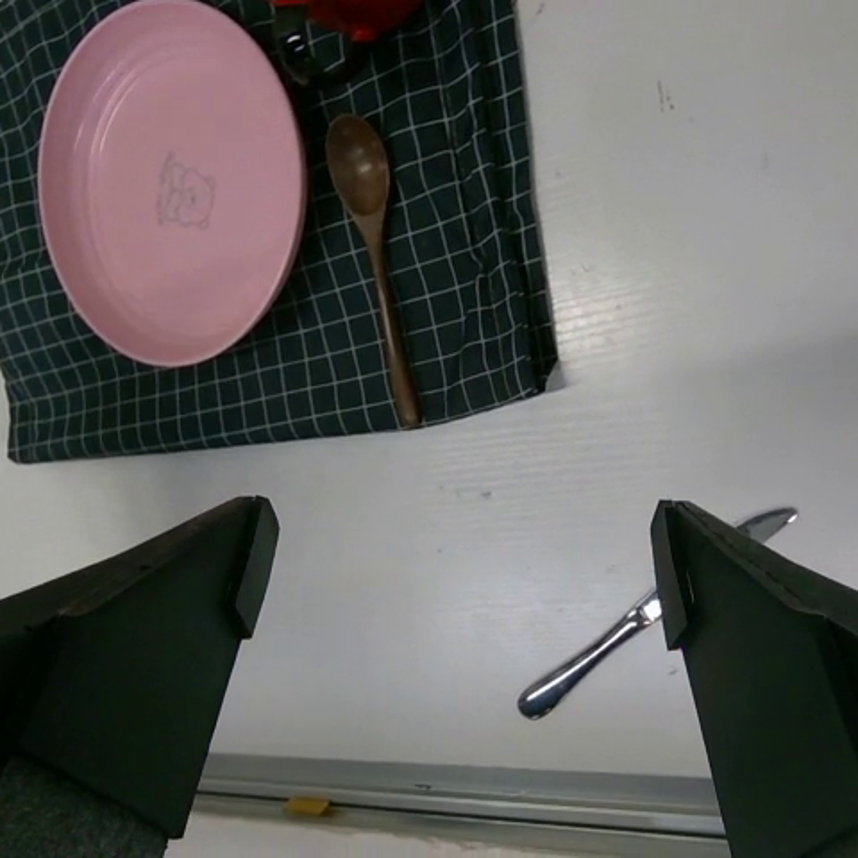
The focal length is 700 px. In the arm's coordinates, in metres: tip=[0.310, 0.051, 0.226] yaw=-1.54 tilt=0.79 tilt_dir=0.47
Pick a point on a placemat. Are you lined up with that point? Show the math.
Placemat: at (438, 88)
Spot straight below the gripper: (652, 395)
Error right in the image ~ -0.106 m
Error up in the image ~ 0.148 m
Image right, in the arm's axes = (cos(yaw), sin(yaw)) = (cos(-1.54), sin(-1.54)) = (0.031, -1.000)
Image up, in the arm's axes = (-sin(yaw), cos(yaw)) = (1.000, 0.031)
Move = error right * image right + error up * image up = -0.106 * (0.031, -1.000) + 0.148 * (1.000, 0.031) = (0.145, 0.111) m
New position = tip + move = (0.310, 0.051) + (0.145, 0.111) = (0.455, 0.162) m
Length of the move = sqrt(0.145**2 + 0.111**2) = 0.183 m
Lined up (within 0.02 m)? 0.183 >= 0.02, so no
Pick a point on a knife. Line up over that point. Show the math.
Knife: at (540, 696)
Spot straight below the gripper: (652, 395)
Error right in the image ~ -0.054 m
Error up in the image ~ -0.171 m
Image right, in the arm's axes = (cos(yaw), sin(yaw)) = (cos(-1.54), sin(-1.54)) = (0.031, -1.000)
Image up, in the arm's axes = (-sin(yaw), cos(yaw)) = (1.000, 0.031)
Move = error right * image right + error up * image up = -0.054 * (0.031, -1.000) + (-0.171) * (1.000, 0.031) = (-0.173, 0.049) m
New position = tip + move = (0.310, 0.051) + (-0.173, 0.049) = (0.137, 0.100) m
Length of the move = sqrt((-0.173)**2 + 0.049**2) = 0.180 m
Lined up already (within 0.02 m)? 0.180 >= 0.02, so no
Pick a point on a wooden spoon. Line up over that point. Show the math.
Wooden spoon: at (358, 161)
Spot straight below the gripper: (652, 395)
Error right in the image ~ -0.148 m
Error up in the image ~ 0.115 m
Image right, in the arm's axes = (cos(yaw), sin(yaw)) = (cos(-1.54), sin(-1.54)) = (0.031, -1.000)
Image up, in the arm's axes = (-sin(yaw), cos(yaw)) = (1.000, 0.031)
Move = error right * image right + error up * image up = -0.148 * (0.031, -1.000) + 0.115 * (1.000, 0.031) = (0.110, 0.152) m
New position = tip + move = (0.310, 0.051) + (0.110, 0.152) = (0.420, 0.203) m
Length of the move = sqrt(0.110**2 + 0.152**2) = 0.188 m
Lined up already (within 0.02 m)? 0.188 >= 0.02, so no
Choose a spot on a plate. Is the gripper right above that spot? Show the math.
Plate: at (172, 156)
Spot straight below the gripper: (652, 395)
Error right in the image ~ -0.281 m
Error up in the image ~ 0.130 m
Image right, in the arm's axes = (cos(yaw), sin(yaw)) = (cos(-1.54), sin(-1.54)) = (0.031, -1.000)
Image up, in the arm's axes = (-sin(yaw), cos(yaw)) = (1.000, 0.031)
Move = error right * image right + error up * image up = -0.281 * (0.031, -1.000) + 0.130 * (1.000, 0.031) = (0.121, 0.285) m
New position = tip + move = (0.310, 0.051) + (0.121, 0.285) = (0.431, 0.336) m
Length of the move = sqrt(0.121**2 + 0.285**2) = 0.310 m
Lined up (within 0.02 m)? 0.310 >= 0.02, so no
